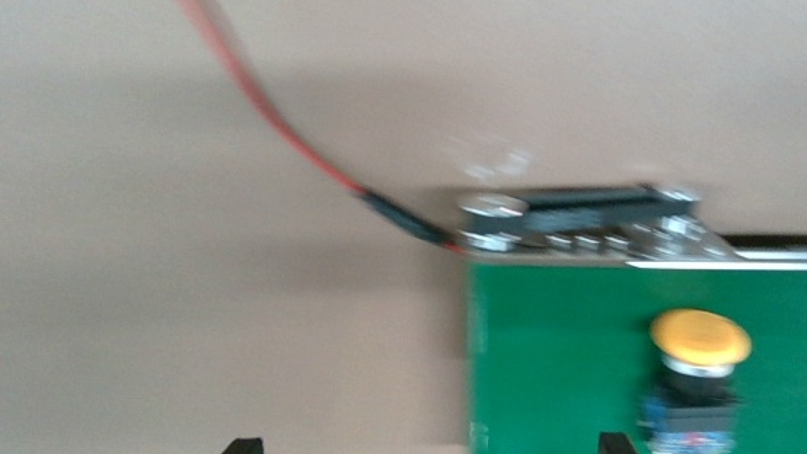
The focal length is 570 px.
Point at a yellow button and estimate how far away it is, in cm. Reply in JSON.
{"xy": [701, 338], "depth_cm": 27.5}
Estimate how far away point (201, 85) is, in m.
0.31
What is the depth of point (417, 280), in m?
0.35
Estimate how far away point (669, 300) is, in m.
0.28
